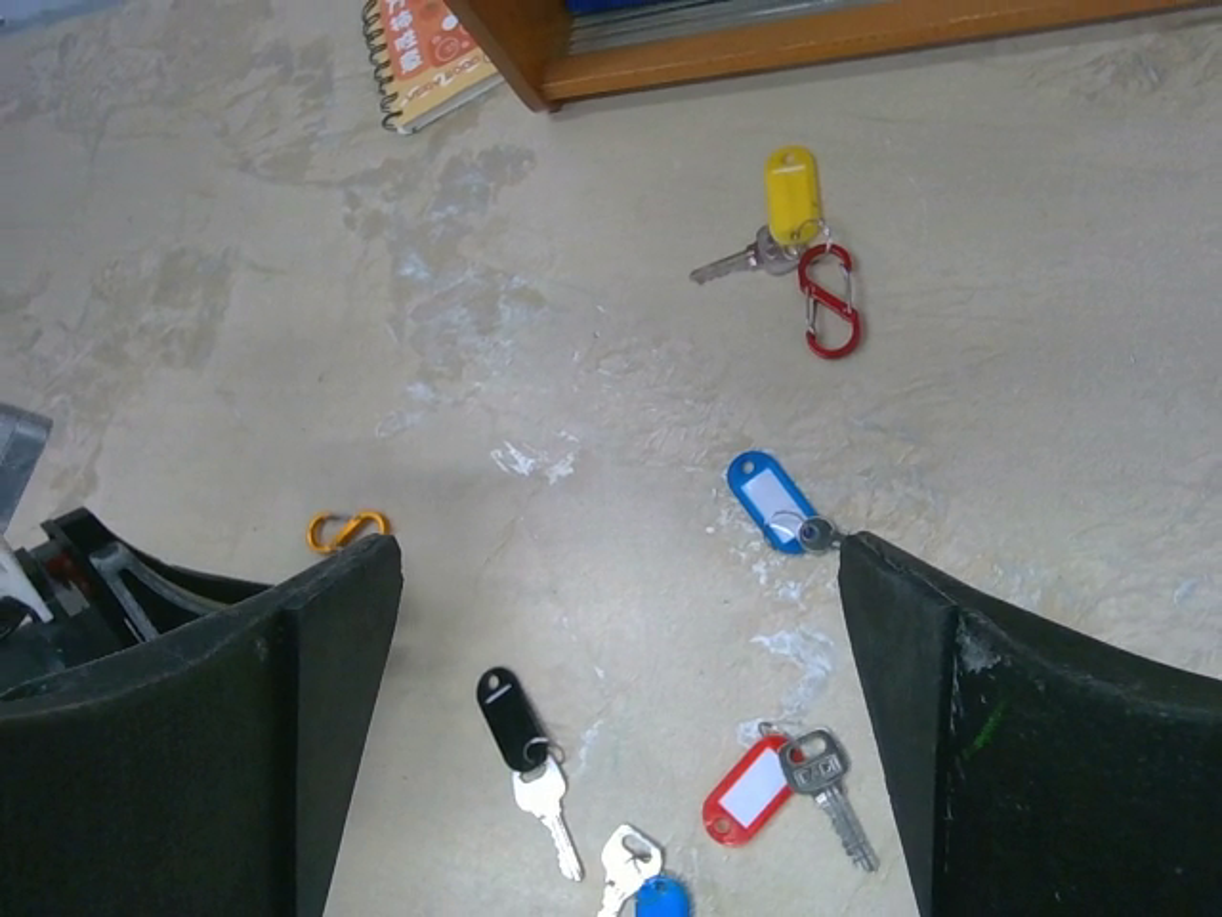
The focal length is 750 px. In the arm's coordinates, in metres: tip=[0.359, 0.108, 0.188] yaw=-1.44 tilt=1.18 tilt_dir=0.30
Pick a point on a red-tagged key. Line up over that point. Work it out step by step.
Red-tagged key: pixel (753, 791)
Going straight down, the gripper lands at: (784, 606)
Error right in the picture ≈ -0.015 m
Error up in the picture ≈ -0.071 m
Picture right, in the arm's axes = (cos(yaw), sin(yaw)) = (cos(-1.44), sin(-1.44)) = (0.130, -0.991)
Picture up, in the arm's axes = (-sin(yaw), cos(yaw)) = (0.991, 0.130)
Move = error right * picture right + error up * picture up = -0.015 * (0.130, -0.991) + (-0.071) * (0.991, 0.130) = (-0.072, 0.006) m
Target = tip + move = (0.359, 0.108) + (-0.072, 0.006) = (0.287, 0.114) m
Length of the move = sqrt((-0.072)^2 + 0.006^2) = 0.072 m
Already lined up (within 0.02 m)? 0.072 >= 0.02, so no
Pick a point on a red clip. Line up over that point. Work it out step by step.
Red clip: pixel (816, 297)
Going straight down, the gripper lands at: (784, 606)
Error right in the picture ≈ 0.023 m
Error up in the picture ≈ 0.129 m
Picture right, in the arm's axes = (cos(yaw), sin(yaw)) = (cos(-1.44), sin(-1.44)) = (0.130, -0.991)
Picture up, in the arm's axes = (-sin(yaw), cos(yaw)) = (0.991, 0.130)
Move = error right * picture right + error up * picture up = 0.023 * (0.130, -0.991) + 0.129 * (0.991, 0.130) = (0.131, -0.006) m
Target = tip + move = (0.359, 0.108) + (0.131, -0.006) = (0.490, 0.102) m
Length of the move = sqrt(0.131^2 + (-0.006)^2) = 0.131 m
Already lined up (within 0.02 m)? 0.131 >= 0.02, so no
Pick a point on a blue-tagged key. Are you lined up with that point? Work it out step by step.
Blue-tagged key: pixel (760, 486)
Going straight down, the gripper lands at: (784, 606)
Error right in the picture ≈ -0.006 m
Error up in the picture ≈ 0.050 m
Picture right, in the arm's axes = (cos(yaw), sin(yaw)) = (cos(-1.44), sin(-1.44)) = (0.130, -0.991)
Picture up, in the arm's axes = (-sin(yaw), cos(yaw)) = (0.991, 0.130)
Move = error right * picture right + error up * picture up = -0.006 * (0.130, -0.991) + 0.050 * (0.991, 0.130) = (0.049, 0.012) m
Target = tip + move = (0.359, 0.108) + (0.049, 0.012) = (0.408, 0.120) m
Length of the move = sqrt(0.049^2 + 0.012^2) = 0.050 m
Lined up (within 0.02 m)? 0.050 >= 0.02, so no
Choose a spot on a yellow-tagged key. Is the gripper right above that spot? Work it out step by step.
Yellow-tagged key: pixel (795, 211)
Going straight down, the gripper lands at: (784, 606)
Error right in the picture ≈ 0.018 m
Error up in the picture ≈ 0.172 m
Picture right, in the arm's axes = (cos(yaw), sin(yaw)) = (cos(-1.44), sin(-1.44)) = (0.130, -0.991)
Picture up, in the arm's axes = (-sin(yaw), cos(yaw)) = (0.991, 0.130)
Move = error right * picture right + error up * picture up = 0.018 * (0.130, -0.991) + 0.172 * (0.991, 0.130) = (0.173, 0.005) m
Target = tip + move = (0.359, 0.108) + (0.173, 0.005) = (0.532, 0.113) m
Length of the move = sqrt(0.173^2 + 0.005^2) = 0.173 m
Lined up (within 0.02 m)? 0.173 >= 0.02, so no
